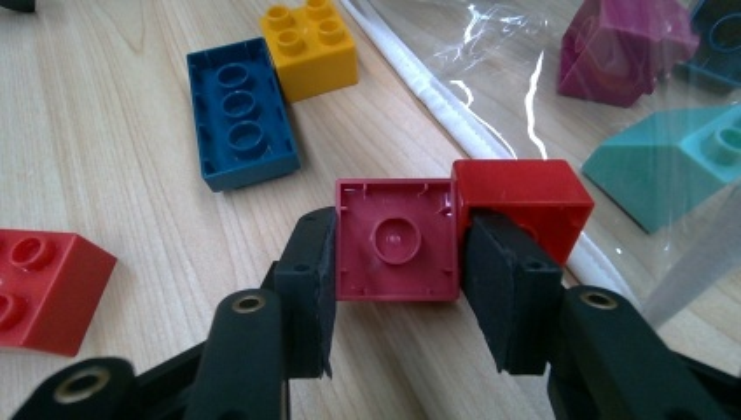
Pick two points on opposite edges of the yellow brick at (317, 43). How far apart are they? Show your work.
True span ≈ 3.0 cm
Edge pixels: (273, 59), (348, 33)
Span in the image = √((348 - 273)² + (59 - 33)²) = 79 px
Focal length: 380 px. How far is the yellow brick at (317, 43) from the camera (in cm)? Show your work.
Depth = focal length × true span / span in the image = 380 × 3.0 / 79 = 14.4 cm
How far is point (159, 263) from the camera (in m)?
0.123
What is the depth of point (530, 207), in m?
0.085
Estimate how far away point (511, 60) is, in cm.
16.3
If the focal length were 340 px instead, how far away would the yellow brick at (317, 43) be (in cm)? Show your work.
Depth = focal length × true span / span in the image = 340 × 3.0 / 79 = 12.9 cm
